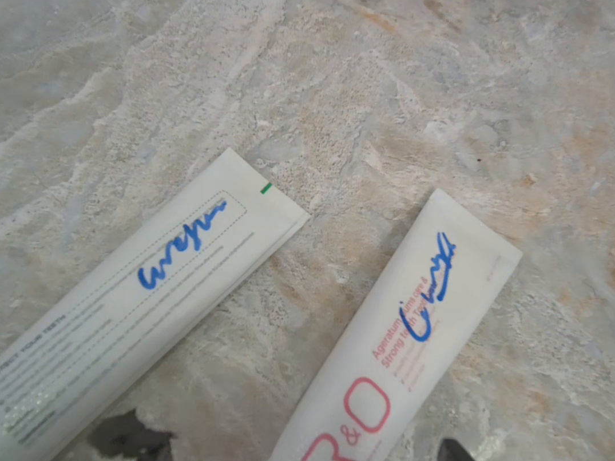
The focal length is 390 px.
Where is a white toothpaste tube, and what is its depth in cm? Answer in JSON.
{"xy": [450, 267], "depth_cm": 16.3}
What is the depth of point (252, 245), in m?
0.15
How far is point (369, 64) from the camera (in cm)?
21.3
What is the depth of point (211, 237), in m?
0.15
